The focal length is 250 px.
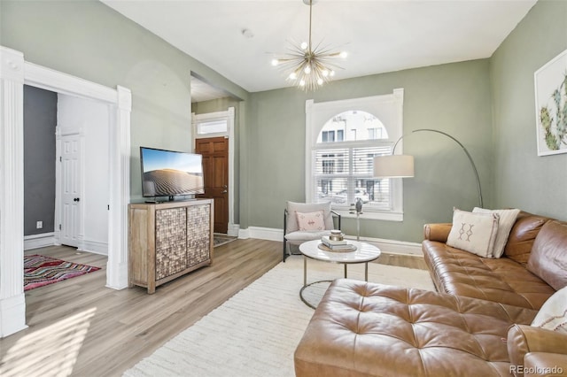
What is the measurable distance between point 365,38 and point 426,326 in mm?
3366

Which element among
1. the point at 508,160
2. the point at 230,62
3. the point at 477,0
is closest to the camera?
the point at 477,0

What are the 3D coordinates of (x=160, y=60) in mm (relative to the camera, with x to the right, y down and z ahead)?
(-1609, -1678, 3322)

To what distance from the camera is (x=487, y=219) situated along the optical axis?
99.2 inches

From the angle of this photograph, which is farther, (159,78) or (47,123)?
(47,123)

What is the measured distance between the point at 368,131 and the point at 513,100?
1.90m

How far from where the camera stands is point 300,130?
4891 mm

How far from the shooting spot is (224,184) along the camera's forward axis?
221 inches

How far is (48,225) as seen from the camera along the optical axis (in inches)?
184

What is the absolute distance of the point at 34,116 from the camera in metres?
4.53

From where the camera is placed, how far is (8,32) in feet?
6.58

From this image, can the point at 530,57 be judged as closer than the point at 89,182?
Yes

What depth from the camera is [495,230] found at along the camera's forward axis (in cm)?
245

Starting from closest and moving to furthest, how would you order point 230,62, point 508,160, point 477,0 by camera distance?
point 477,0, point 508,160, point 230,62

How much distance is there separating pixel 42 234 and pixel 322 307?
5.52m

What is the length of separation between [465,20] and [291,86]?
9.13 ft

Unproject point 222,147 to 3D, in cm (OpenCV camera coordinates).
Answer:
(-134, -91, 558)

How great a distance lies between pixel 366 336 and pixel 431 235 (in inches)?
89.5

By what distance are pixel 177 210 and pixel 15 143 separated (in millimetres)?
1472

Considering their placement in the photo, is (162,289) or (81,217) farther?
(81,217)

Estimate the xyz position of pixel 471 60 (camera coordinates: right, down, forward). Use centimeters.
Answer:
(287, -195, 387)

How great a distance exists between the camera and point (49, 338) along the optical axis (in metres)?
1.92

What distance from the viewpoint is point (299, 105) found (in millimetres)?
4895
